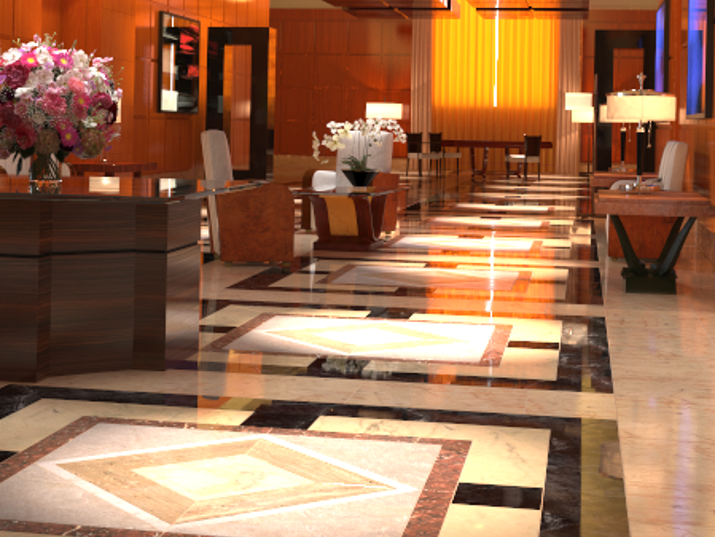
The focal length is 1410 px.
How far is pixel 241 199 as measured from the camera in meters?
9.95

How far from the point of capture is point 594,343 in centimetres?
691

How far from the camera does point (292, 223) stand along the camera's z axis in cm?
1005

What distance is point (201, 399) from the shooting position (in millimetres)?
5299

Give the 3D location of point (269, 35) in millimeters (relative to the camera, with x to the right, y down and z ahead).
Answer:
(-1352, -3586, 21553)

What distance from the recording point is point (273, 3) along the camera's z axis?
3316 centimetres

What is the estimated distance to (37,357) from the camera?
18.1ft

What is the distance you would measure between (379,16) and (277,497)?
84.9 ft

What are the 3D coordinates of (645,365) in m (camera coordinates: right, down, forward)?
(1.26, 0.42, 6.31)

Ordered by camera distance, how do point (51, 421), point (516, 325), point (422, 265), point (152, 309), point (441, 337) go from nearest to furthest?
point (51, 421)
point (152, 309)
point (441, 337)
point (516, 325)
point (422, 265)

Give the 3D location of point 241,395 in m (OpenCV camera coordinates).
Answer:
(-0.44, 0.48, 5.38)

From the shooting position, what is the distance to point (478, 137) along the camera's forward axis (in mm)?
32616

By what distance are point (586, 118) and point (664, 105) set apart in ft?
72.7

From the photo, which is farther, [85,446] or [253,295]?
[253,295]

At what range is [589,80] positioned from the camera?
32.1m

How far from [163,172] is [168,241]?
48.4ft

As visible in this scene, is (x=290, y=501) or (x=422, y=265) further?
(x=422, y=265)

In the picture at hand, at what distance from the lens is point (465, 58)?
32.5m

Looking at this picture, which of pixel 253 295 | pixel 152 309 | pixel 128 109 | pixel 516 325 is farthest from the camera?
pixel 128 109

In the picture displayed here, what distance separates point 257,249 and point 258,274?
49 centimetres

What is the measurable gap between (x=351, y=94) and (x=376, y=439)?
28686 mm

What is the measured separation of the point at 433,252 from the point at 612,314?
12.0ft
